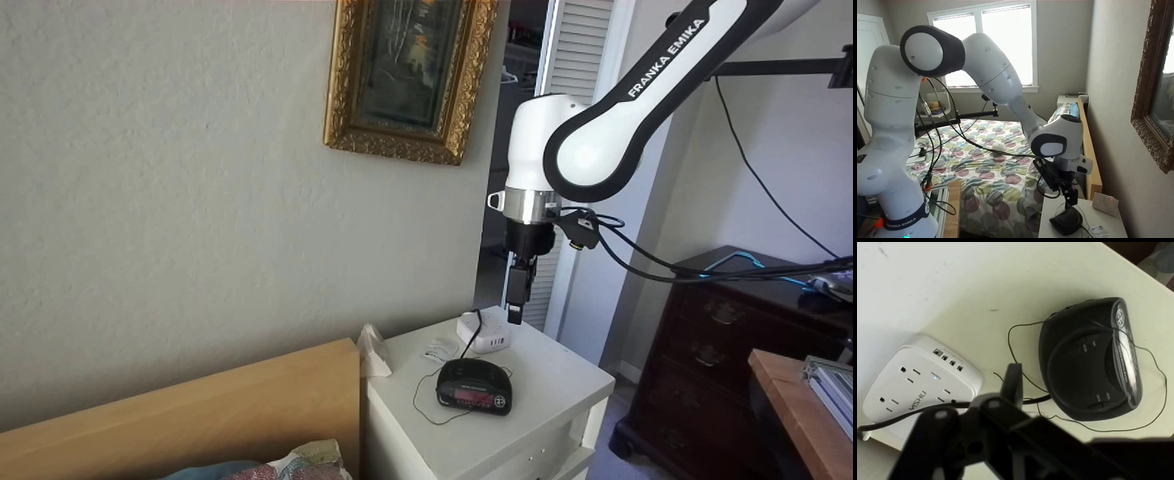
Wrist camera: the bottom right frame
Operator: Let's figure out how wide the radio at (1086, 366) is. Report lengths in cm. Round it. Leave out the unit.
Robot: 11
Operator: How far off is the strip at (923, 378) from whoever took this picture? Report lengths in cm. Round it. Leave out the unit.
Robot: 32
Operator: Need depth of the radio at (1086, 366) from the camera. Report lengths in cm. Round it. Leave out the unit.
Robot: 30
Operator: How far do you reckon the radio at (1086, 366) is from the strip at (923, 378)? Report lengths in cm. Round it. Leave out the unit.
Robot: 17
